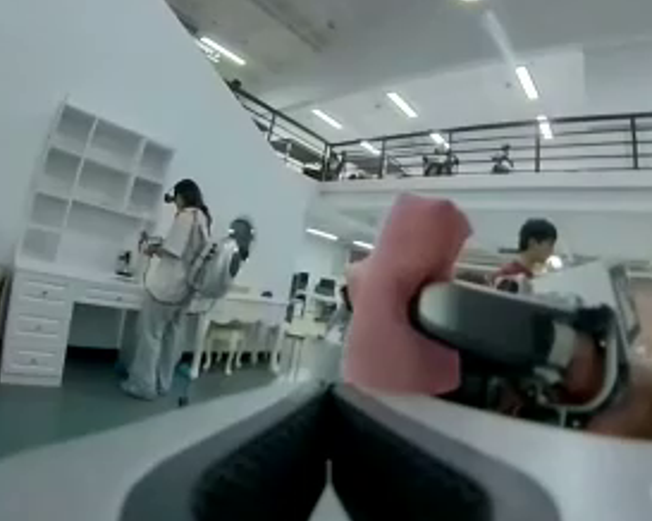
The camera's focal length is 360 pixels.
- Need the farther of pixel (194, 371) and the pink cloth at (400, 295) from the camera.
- Pixel (194, 371).
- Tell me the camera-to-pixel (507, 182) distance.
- About 15.8ft.
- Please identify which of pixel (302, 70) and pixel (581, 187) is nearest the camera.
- Pixel (581, 187).
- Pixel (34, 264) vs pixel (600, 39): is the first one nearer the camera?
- Yes.
